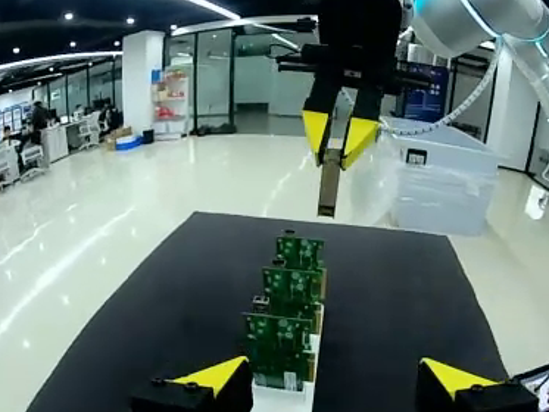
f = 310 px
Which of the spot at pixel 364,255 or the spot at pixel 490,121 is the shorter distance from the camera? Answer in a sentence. For the spot at pixel 364,255 versus the spot at pixel 490,121, closer to the camera is the spot at pixel 364,255.
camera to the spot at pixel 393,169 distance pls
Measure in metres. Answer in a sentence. The range from the camera to the spot at pixel 393,169 is 2.37 m.
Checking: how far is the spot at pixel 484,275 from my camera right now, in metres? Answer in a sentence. As far as I can tell, the spot at pixel 484,275 is 1.80 m from the camera.
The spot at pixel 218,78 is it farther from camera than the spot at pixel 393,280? yes
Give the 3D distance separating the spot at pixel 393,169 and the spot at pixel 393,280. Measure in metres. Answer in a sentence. The 3D distance between the spot at pixel 393,169 and the spot at pixel 393,280 comes to 2.00 m.
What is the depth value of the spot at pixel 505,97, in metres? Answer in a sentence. The camera sees the spot at pixel 505,97 at a depth of 3.97 m.
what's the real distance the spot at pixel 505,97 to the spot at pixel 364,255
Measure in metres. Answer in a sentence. A straight line from the spot at pixel 505,97 to the spot at pixel 364,255 would be 5.31 m long.
